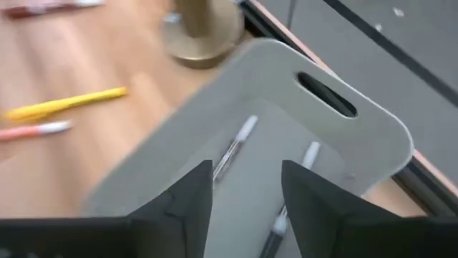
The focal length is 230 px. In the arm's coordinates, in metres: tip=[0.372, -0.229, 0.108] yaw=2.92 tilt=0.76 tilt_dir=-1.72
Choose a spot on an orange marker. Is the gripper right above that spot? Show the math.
Orange marker: pixel (23, 132)
Spot straight below the gripper: (247, 198)
Offset right in the image ≈ -0.244 m
Offset up in the image ≈ 0.070 m
Image right, in the arm's axes = (cos(yaw), sin(yaw)) = (cos(2.92), sin(2.92)) = (-0.976, 0.220)
Image up, in the arm's axes = (-sin(yaw), cos(yaw)) = (-0.220, -0.976)
Move = offset right * image right + offset up * image up = -0.244 * (-0.976, 0.220) + 0.070 * (-0.220, -0.976) = (0.223, -0.122) m
New position = tip + move = (0.372, -0.229) + (0.223, -0.122) = (0.595, -0.351) m
Distance to move = sqrt(0.223^2 + (-0.122)^2) = 0.254 m
Lined up (within 0.02 m)? 0.254 >= 0.02, so no
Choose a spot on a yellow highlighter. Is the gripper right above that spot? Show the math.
Yellow highlighter: pixel (29, 113)
Spot straight below the gripper: (247, 198)
Offset right in the image ≈ -0.236 m
Offset up in the image ≈ 0.089 m
Image right, in the arm's axes = (cos(yaw), sin(yaw)) = (cos(2.92), sin(2.92)) = (-0.976, 0.220)
Image up, in the arm's axes = (-sin(yaw), cos(yaw)) = (-0.220, -0.976)
Move = offset right * image right + offset up * image up = -0.236 * (-0.976, 0.220) + 0.089 * (-0.220, -0.976) = (0.211, -0.139) m
New position = tip + move = (0.372, -0.229) + (0.211, -0.139) = (0.583, -0.368) m
Distance to move = sqrt(0.211^2 + (-0.139)^2) = 0.253 m
Lined up (within 0.02 m)? 0.253 >= 0.02, so no
